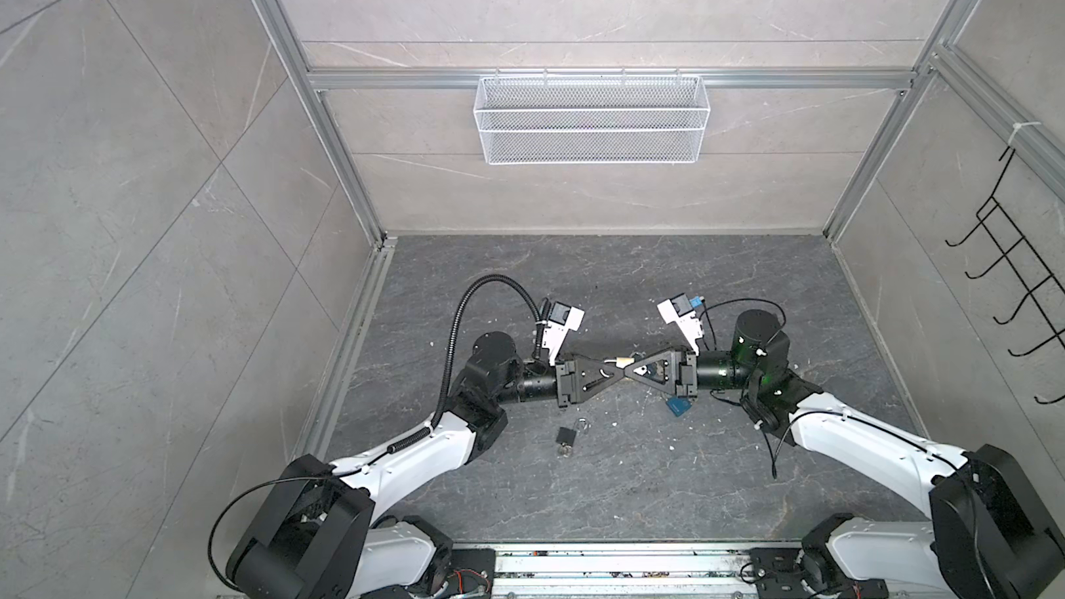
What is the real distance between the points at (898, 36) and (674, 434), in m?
0.860
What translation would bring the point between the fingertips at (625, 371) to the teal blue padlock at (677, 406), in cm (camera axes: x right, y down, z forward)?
11.8, 10.8, 19.9
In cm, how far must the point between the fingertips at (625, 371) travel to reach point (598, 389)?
5.1
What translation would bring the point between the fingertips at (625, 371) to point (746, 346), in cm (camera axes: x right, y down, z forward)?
15.3, -5.0, -8.7
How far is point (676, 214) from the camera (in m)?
1.231
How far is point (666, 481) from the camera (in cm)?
84.7
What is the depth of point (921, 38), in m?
0.902
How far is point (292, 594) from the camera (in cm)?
40.9
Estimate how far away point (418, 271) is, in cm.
115.9
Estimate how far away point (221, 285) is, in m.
0.739
